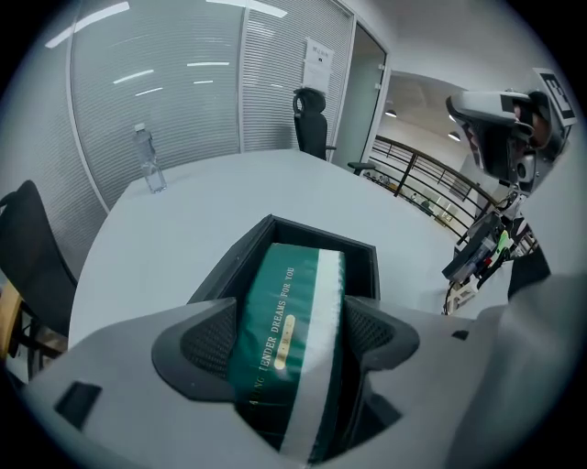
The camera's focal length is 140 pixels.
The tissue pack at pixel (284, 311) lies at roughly 7.9 cm from the camera.
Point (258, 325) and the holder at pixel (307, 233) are 9.7 cm apart.
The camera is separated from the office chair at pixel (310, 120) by 71.5 cm.
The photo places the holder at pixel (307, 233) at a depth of 14.3 cm.
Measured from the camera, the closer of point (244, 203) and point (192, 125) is point (244, 203).
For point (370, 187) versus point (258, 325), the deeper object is point (370, 187).
